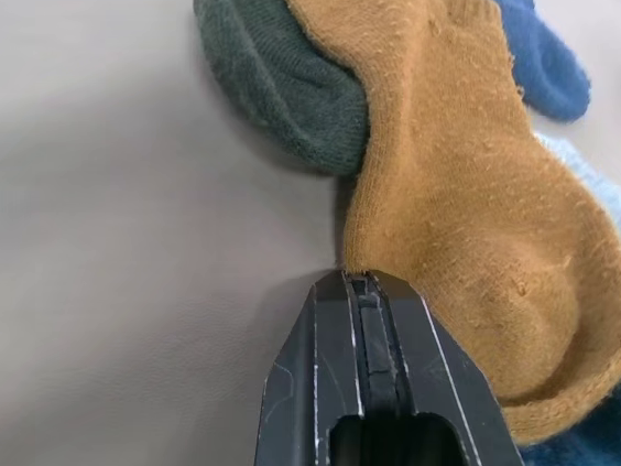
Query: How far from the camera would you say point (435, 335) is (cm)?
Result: approximately 6.8 centimeters
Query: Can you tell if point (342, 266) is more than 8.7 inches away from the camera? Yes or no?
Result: no
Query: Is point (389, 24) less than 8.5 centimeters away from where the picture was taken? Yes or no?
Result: no
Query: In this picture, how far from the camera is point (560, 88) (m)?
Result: approximately 0.201 meters
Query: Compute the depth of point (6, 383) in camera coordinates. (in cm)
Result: approximately 7.0 centimeters
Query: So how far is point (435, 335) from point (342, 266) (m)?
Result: approximately 0.047 meters
